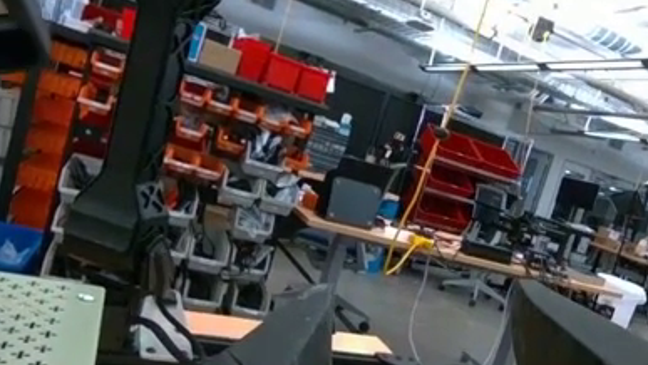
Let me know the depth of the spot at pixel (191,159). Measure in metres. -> 2.060
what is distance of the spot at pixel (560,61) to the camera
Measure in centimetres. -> 480.2
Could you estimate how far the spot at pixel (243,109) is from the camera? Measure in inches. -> 82.2
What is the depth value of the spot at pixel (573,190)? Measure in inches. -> 184.3
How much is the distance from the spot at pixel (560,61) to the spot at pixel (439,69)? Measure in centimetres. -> 109.9
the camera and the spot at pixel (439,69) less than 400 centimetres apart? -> no
